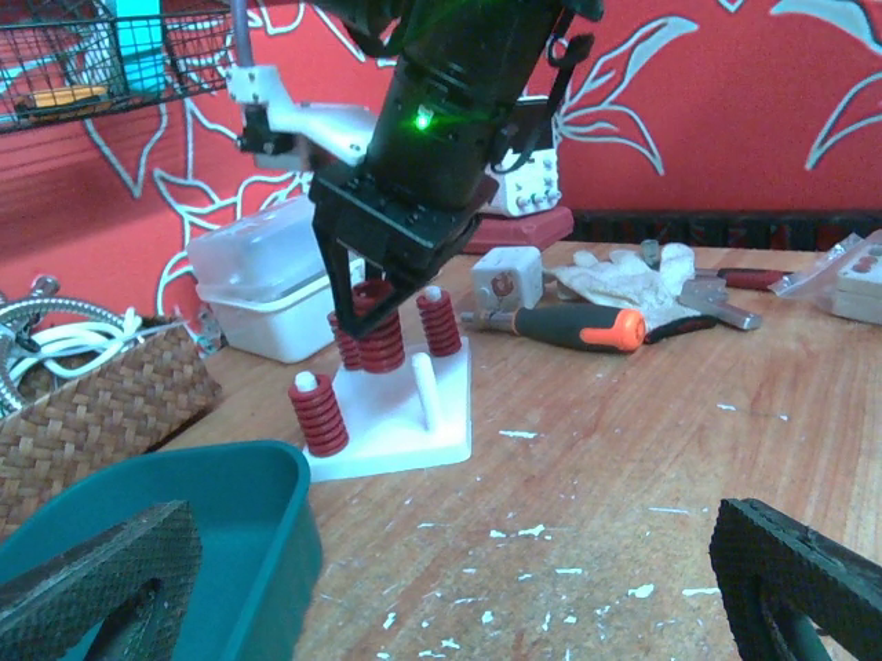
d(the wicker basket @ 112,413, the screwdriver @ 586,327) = 15 inches
